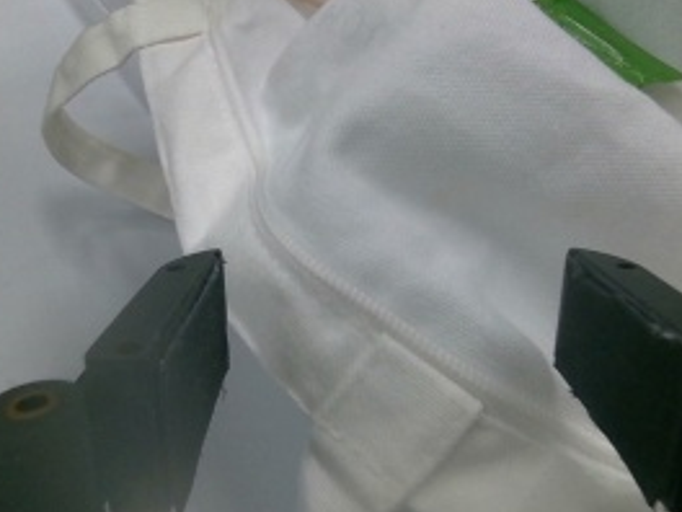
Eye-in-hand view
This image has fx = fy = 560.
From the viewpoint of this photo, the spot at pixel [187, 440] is 78 millimeters away.
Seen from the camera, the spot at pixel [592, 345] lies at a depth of 87 millimeters.
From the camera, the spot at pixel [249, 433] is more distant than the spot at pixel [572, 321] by 125 millimeters.
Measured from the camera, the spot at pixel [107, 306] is 256 millimeters away.
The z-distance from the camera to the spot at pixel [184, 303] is 81 millimeters.
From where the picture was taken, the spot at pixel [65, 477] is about 54 millimeters away.
